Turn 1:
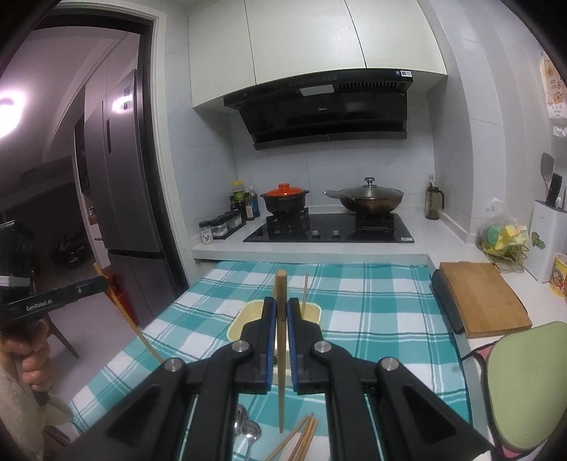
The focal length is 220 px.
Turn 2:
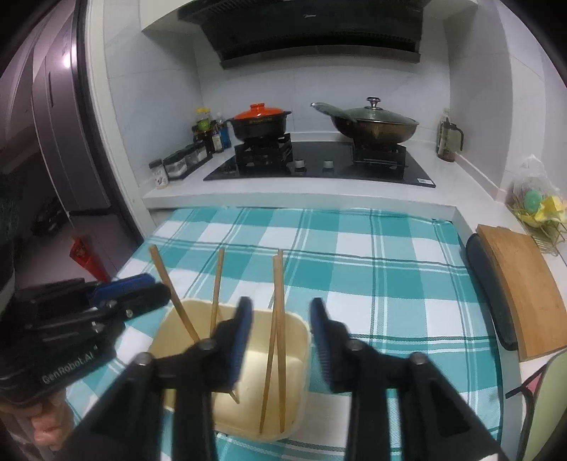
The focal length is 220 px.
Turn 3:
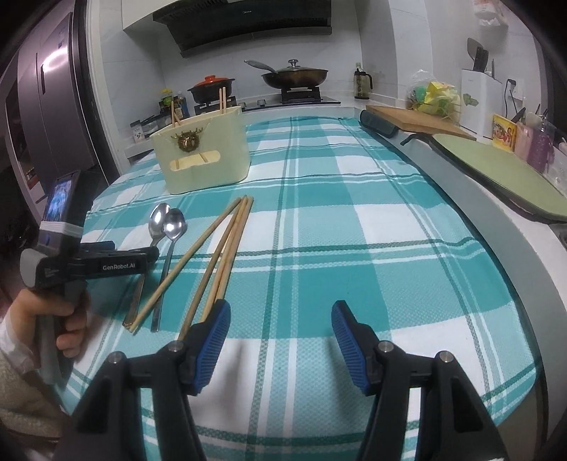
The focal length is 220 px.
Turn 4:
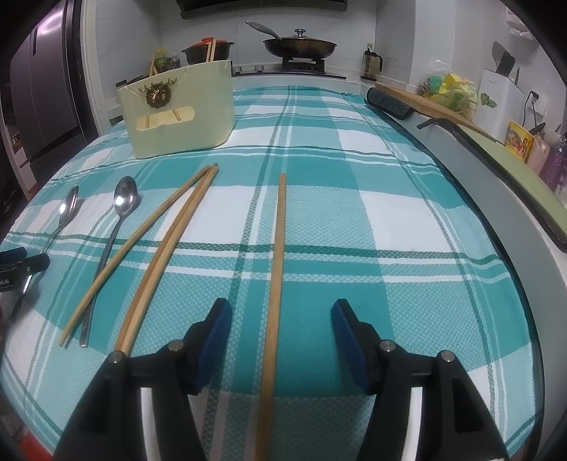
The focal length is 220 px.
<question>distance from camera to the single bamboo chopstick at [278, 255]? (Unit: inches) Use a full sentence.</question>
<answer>Along the camera's viewing axis, the single bamboo chopstick at [278, 255] is 5.8 in out.</answer>
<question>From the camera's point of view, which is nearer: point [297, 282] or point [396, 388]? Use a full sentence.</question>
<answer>Comparing how far point [297, 282] and point [396, 388] are from the camera, the nearer is point [396, 388].</answer>
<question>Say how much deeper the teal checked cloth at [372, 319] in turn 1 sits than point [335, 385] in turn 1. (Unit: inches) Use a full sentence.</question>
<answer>The teal checked cloth at [372, 319] in turn 1 is more remote from the camera than point [335, 385] in turn 1 by 17.5 in.</answer>
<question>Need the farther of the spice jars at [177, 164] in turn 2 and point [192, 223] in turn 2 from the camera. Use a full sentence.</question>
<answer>Comparing point [192, 223] in turn 2 and the spice jars at [177, 164] in turn 2, the more distant object is the spice jars at [177, 164] in turn 2.</answer>
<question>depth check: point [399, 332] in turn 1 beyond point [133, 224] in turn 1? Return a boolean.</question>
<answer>false</answer>
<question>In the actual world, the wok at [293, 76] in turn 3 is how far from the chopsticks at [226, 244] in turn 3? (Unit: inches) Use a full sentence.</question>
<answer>Taking depth into account, the wok at [293, 76] in turn 3 and the chopsticks at [226, 244] in turn 3 are 34.9 in apart.</answer>
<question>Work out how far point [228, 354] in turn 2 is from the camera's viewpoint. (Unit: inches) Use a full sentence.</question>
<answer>The distance between the lens and point [228, 354] in turn 2 is 3.3 in.</answer>
